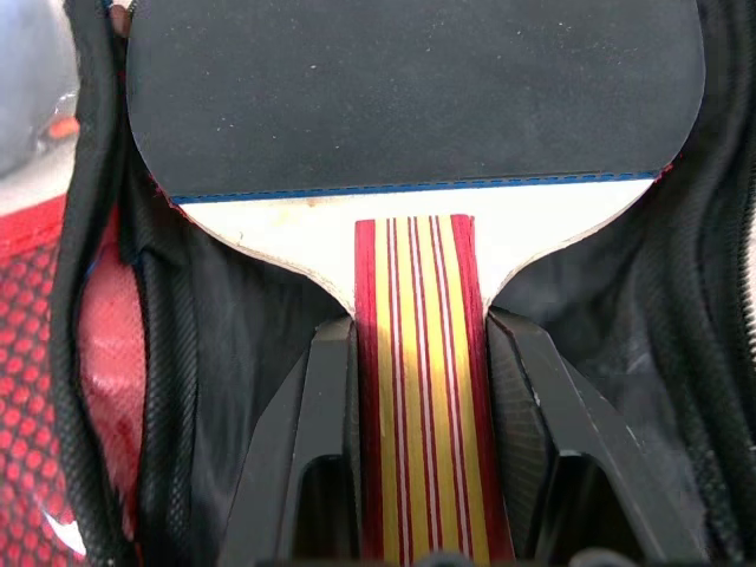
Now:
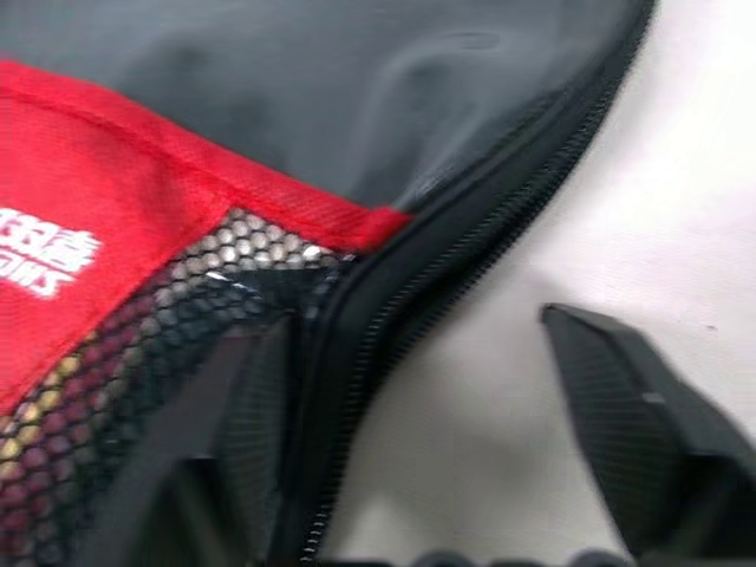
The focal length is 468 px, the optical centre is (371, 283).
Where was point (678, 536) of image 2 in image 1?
on the gripper
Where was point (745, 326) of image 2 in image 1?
out of view
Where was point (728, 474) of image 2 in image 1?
on the gripper
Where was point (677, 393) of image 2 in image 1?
on the gripper
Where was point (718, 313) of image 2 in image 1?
out of view
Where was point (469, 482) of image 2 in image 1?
out of view
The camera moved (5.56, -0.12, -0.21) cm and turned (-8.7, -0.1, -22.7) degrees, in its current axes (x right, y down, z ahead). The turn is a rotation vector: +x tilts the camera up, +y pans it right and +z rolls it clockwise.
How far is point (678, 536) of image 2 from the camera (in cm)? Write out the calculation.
Same point in image 1: it moves with the camera, so can't triangulate
Depth by eye ≈ 6.7 cm
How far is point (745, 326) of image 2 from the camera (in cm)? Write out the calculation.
Same point in image 1: out of view, so can't triangulate
Depth by eye ≈ 11.0 cm
